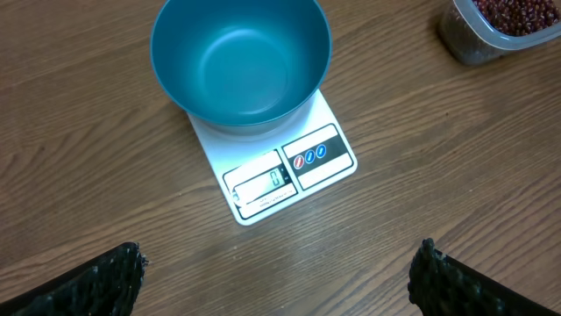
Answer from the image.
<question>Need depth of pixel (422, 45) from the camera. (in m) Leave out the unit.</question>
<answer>0.389</answer>
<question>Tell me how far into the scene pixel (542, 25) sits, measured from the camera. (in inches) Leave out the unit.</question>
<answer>14.1</answer>
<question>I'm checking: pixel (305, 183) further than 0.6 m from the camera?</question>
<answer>No</answer>
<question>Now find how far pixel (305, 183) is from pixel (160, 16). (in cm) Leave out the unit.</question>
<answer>21.9</answer>
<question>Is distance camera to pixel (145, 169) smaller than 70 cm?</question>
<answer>Yes</answer>
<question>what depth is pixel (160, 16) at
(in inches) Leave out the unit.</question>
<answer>10.3</answer>
